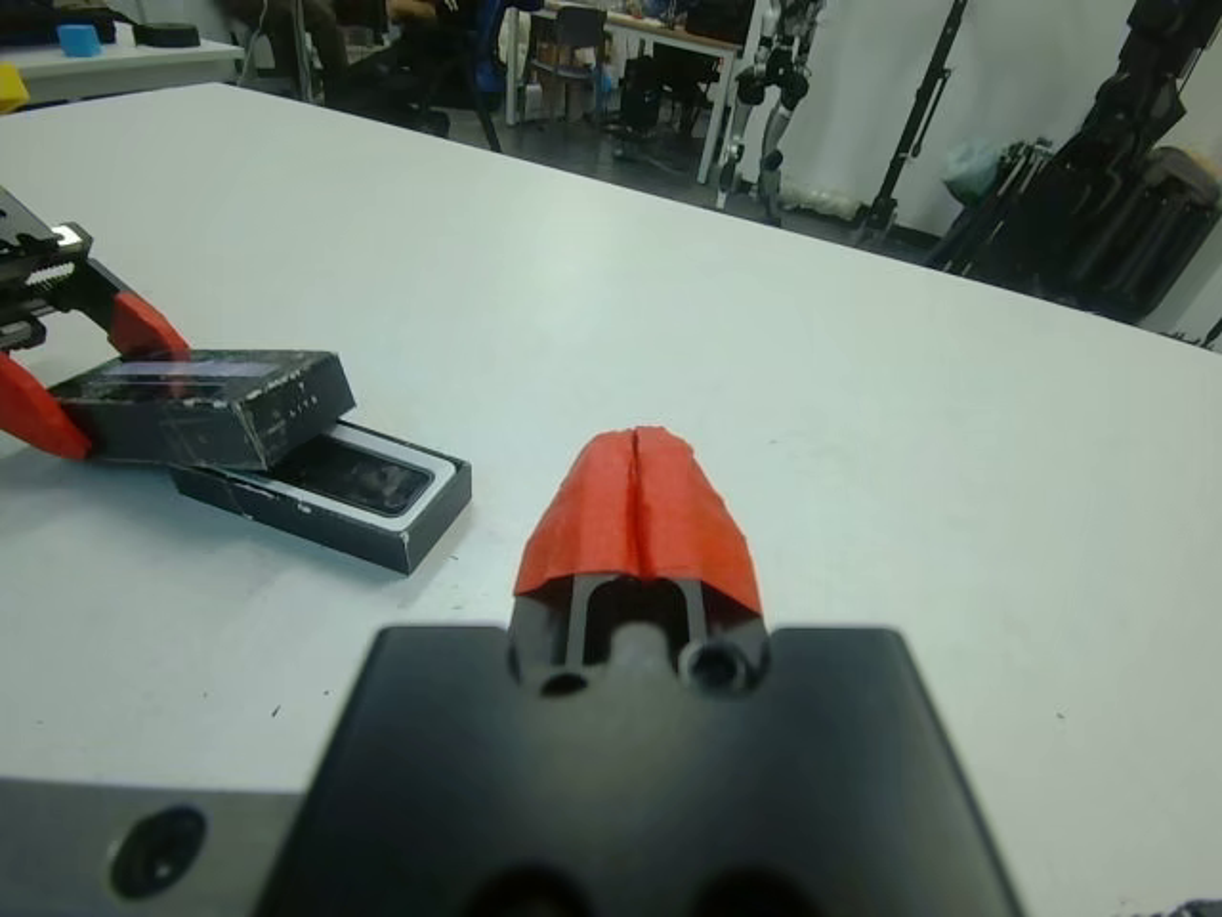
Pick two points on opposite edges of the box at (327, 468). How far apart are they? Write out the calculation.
Physical span ≈ 5.0 cm
Edge pixels: (303, 537), (343, 423)
Span in the image = √((343 − 303)² + (537 − 423)²) = 121 px
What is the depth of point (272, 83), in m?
2.750
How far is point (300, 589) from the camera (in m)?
0.204
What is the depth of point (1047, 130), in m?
2.515
